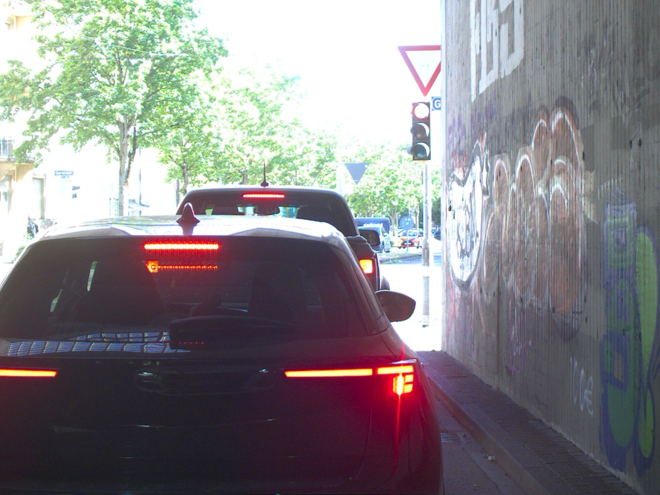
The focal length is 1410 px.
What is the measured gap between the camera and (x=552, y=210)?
9.98 m

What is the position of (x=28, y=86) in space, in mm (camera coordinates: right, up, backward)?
(-12025, 6379, -56286)

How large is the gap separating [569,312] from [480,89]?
479 cm

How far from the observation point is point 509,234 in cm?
1201

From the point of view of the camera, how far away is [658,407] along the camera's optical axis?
7.11m

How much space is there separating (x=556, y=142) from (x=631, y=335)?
2.51 m

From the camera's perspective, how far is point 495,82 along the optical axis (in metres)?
12.7

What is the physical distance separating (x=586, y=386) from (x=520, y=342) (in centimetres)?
251

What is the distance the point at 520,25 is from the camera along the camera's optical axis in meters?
11.3

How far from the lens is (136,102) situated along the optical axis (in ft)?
176

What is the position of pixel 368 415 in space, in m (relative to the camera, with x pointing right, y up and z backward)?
(0.12, -0.51, -4.35)

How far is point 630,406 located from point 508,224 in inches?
175

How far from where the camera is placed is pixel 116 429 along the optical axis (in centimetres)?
433

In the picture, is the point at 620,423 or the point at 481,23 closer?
the point at 620,423

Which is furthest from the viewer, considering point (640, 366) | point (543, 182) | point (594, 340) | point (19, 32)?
point (19, 32)

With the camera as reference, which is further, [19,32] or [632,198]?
[19,32]

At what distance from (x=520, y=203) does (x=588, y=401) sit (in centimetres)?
285

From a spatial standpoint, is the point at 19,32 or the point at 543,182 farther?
the point at 19,32

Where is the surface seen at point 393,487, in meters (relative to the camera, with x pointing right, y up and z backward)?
(0.20, -0.75, -4.48)

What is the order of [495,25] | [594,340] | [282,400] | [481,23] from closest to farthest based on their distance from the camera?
[282,400] < [594,340] < [495,25] < [481,23]

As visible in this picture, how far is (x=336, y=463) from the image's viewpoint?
434cm

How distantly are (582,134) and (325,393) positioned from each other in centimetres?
517

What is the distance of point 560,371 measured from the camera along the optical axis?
9.78m
